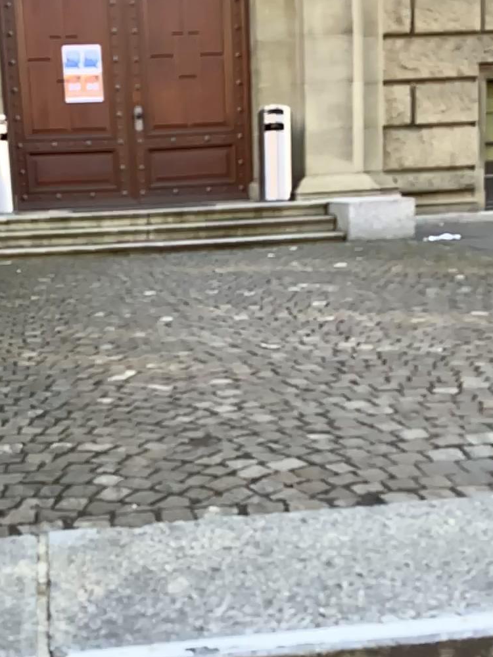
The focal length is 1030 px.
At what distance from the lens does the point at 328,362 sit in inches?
163

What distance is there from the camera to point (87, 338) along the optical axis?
4837 millimetres

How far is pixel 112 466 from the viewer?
285 centimetres

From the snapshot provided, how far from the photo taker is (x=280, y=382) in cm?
385

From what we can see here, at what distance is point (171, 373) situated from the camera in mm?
4080

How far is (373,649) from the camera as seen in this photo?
5.77 feet

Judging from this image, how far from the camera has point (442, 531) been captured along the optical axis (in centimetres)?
228

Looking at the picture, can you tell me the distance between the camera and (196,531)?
7.60ft
